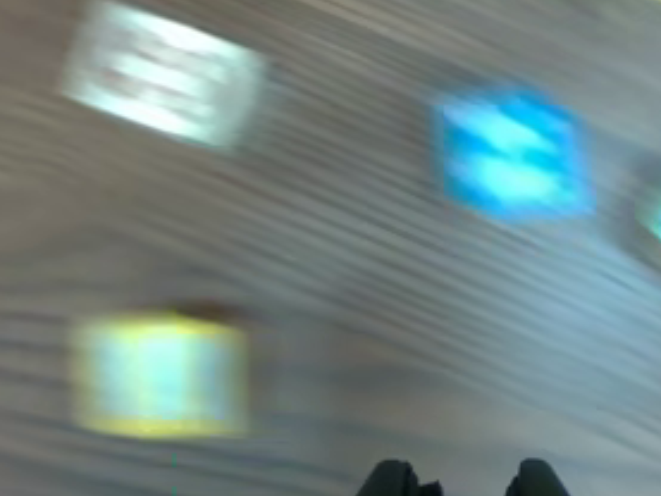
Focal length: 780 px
### The gripper's maximum opening is 56 millimetres. Is the blue-faced cube at (504,134) narrow enough to go between the fingers? Return a boolean.
true

### To get to the yellow cube at (161,361) in this view, which way must the blue-faced cube at (504,134) slide, left or right?
left

### can you tell me if the yellow cube at (161,361) is down or up from the blue-faced cube at (504,134) in the picture?
down

